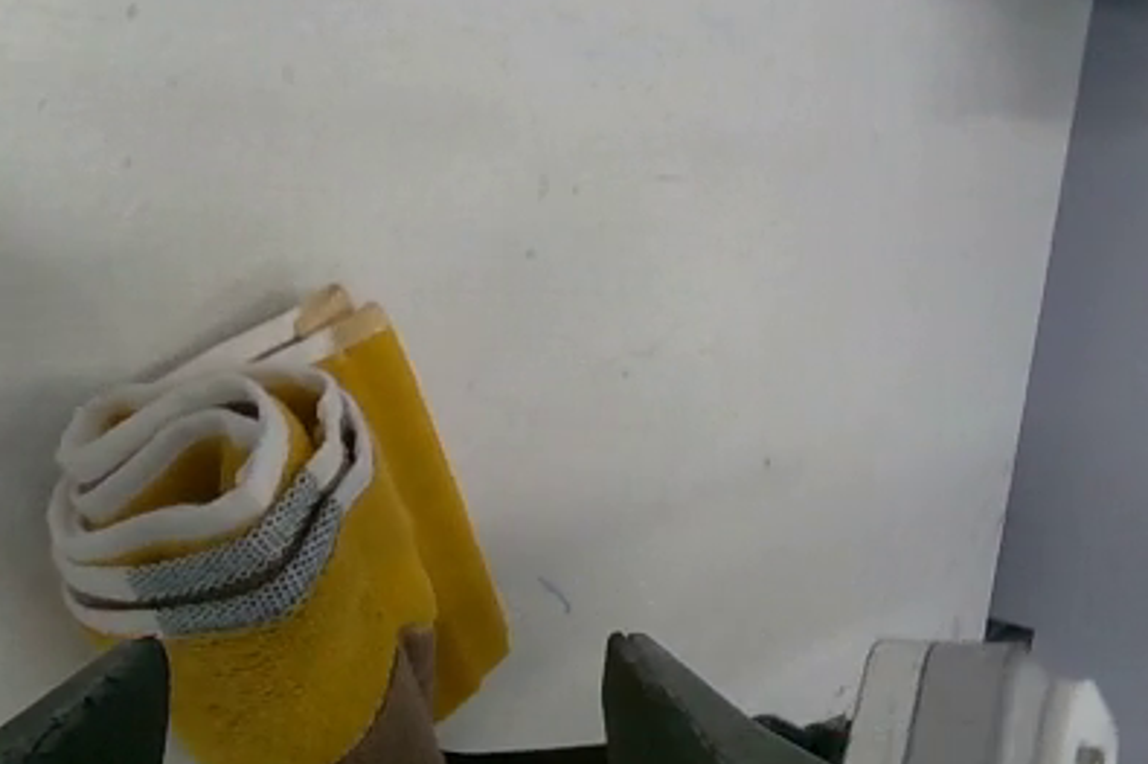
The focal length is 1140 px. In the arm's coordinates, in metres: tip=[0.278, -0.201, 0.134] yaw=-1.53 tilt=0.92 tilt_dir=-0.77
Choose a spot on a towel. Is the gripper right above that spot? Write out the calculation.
Towel: at (254, 512)
Going straight down, the gripper lands at: (74, 504)
Offset right in the picture ≈ 0.018 m
Offset up in the picture ≈ 0.001 m
Picture right, in the arm's axes = (cos(yaw), sin(yaw)) = (cos(-1.53), sin(-1.53)) = (0.041, -0.999)
Picture up, in the arm's axes = (-sin(yaw), cos(yaw)) = (0.999, 0.041)
Move = offset right × picture right + offset up × picture up = 0.018 × (0.041, -0.999) + 0.001 × (0.999, 0.041) = (0.002, -0.018) m
Target = tip + move = (0.278, -0.201) + (0.002, -0.018) = (0.280, -0.219) m
Distance to move = √(0.002² + (-0.018)²) = 0.018 m
Lined up (within 0.02 m)? 0.018 < 0.02, so yes
